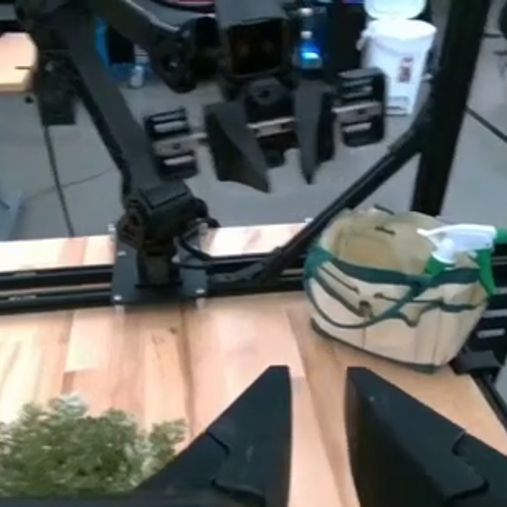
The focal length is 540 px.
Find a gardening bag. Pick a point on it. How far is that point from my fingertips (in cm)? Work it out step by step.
Where the fingertips would meet: pixel (321, 395), depth ~ 11.0 cm
Gardening bag: pixel (402, 312), depth ~ 56.9 cm
Forward = object depth - fingertip depth = 56.9 - 11.0 = 45.9 cm
Right of the fingertips ~ 12.8 cm
Down from the fingertips ~ -0.8 cm
Straight-line distance = sqrt(forward**2 + right**2 + down**2) = sqrt(45.9**2 + 12.8**2 + (-0.8)**2) = 47.7 cm
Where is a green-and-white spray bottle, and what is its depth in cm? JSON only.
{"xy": [468, 238], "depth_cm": 57.9}
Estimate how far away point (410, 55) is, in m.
3.67
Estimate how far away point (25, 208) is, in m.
2.60
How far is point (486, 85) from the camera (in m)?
4.64
